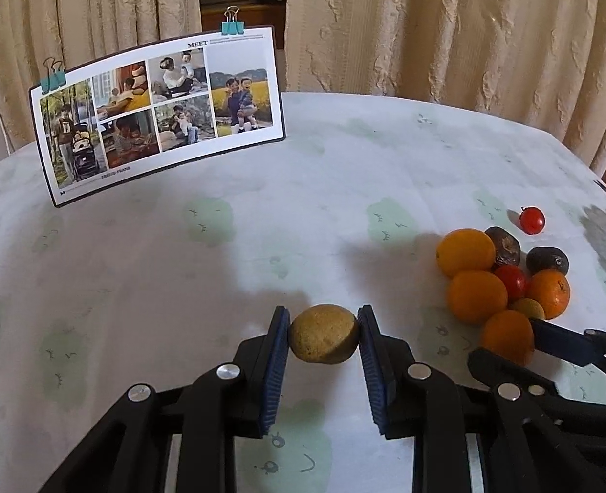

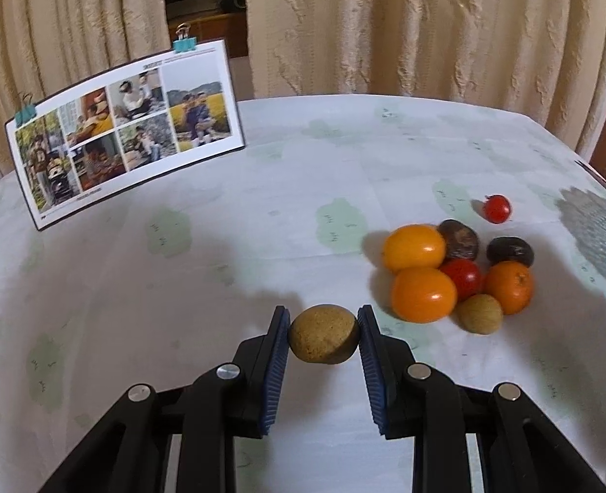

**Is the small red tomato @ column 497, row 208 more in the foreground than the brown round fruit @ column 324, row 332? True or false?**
false

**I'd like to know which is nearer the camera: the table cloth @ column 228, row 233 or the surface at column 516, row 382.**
surface at column 516, row 382

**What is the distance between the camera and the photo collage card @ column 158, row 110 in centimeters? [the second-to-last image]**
27.0

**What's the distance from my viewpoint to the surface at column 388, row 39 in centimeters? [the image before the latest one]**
46.6

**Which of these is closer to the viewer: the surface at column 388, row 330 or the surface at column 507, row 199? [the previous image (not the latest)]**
surface at column 388, row 330

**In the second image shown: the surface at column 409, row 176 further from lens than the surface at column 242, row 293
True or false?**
true

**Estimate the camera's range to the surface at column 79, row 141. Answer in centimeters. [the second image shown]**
25.5

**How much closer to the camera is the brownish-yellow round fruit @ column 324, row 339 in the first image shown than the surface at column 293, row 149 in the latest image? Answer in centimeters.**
23.7

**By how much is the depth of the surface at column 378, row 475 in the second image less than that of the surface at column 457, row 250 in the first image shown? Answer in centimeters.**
6.8

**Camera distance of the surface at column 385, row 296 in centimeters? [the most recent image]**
19.8

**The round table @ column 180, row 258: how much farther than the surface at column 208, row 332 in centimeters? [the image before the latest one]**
4.1

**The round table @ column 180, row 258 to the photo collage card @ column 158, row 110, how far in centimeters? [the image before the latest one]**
17.4

